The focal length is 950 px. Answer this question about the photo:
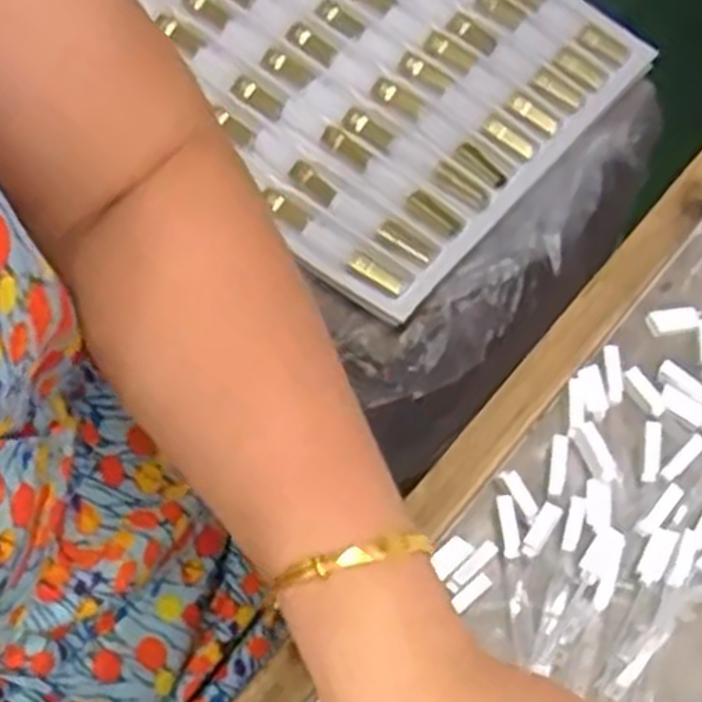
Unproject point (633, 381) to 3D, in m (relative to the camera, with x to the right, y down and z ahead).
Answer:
(0.124, 0.014, 0.415)

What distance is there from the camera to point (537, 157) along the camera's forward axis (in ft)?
2.343

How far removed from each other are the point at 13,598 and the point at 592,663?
0.221 meters

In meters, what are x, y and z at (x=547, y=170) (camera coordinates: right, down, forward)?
(0.143, -0.127, 0.714)

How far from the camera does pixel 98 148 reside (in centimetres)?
30.4

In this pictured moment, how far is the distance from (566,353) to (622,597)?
10.4 centimetres

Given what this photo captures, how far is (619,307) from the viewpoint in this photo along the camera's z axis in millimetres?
410

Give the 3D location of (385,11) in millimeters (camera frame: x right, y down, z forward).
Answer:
(28, -250, 768)

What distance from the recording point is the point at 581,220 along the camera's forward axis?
70.3 centimetres

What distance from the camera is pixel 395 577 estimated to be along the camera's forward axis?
289 mm

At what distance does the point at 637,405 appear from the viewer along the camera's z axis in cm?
41.5

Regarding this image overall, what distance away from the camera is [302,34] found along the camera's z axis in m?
0.740

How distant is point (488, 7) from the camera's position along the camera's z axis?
2.597ft

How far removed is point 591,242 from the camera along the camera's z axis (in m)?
0.702

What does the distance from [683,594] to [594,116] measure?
469 millimetres
